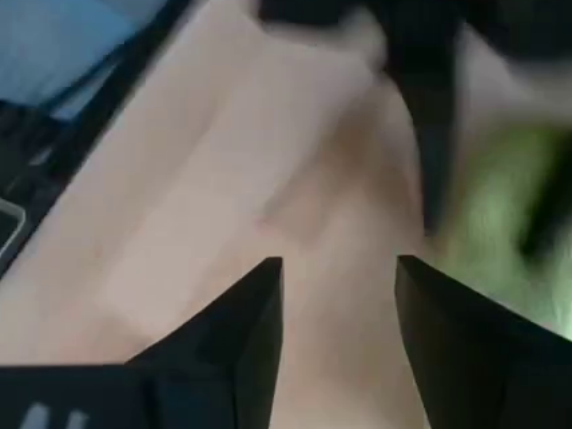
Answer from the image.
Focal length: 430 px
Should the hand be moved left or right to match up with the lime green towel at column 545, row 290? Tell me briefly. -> Hmm, right.
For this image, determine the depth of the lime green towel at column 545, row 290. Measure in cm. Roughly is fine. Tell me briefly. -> Depth: 17 cm.
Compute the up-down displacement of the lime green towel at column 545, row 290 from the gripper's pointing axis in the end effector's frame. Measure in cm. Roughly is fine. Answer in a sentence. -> Jog 4 cm down.
